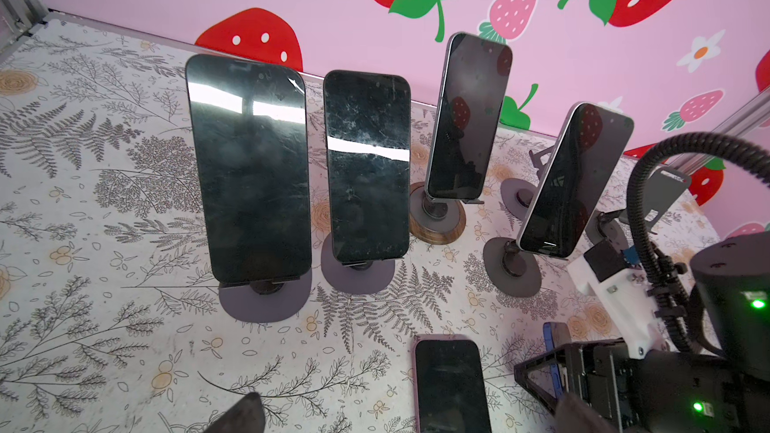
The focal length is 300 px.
The grey stand at [513, 271] is the target; the vertical direction the slim phone at [595, 133] needs to travel in the image is down.
Horizontally, the gripper falls on this side of the grey stand at [513, 271] in the photo: left
To sit at the horizontal centre of the frame, the slim phone at [595, 133] should move left.
